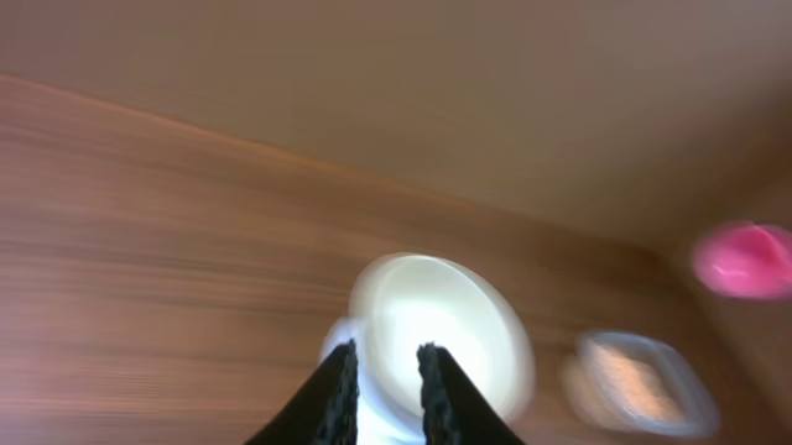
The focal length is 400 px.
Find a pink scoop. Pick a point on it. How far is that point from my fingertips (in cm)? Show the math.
Where the fingertips would meet: pixel (392, 365), depth ~ 9.5 cm
Pink scoop: pixel (740, 257), depth ~ 40.5 cm
Forward = object depth - fingertip depth = 40.5 - 9.5 = 31.0 cm
Right of the fingertips ~ 35.2 cm
Down from the fingertips ~ 0.1 cm
Total distance = sqrt(forward**2 + right**2 + down**2) = sqrt(31.0**2 + 35.2**2 + 0.1**2) = 46.9 cm
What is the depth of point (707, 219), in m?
0.882
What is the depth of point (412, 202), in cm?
65.6
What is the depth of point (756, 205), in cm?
82.8
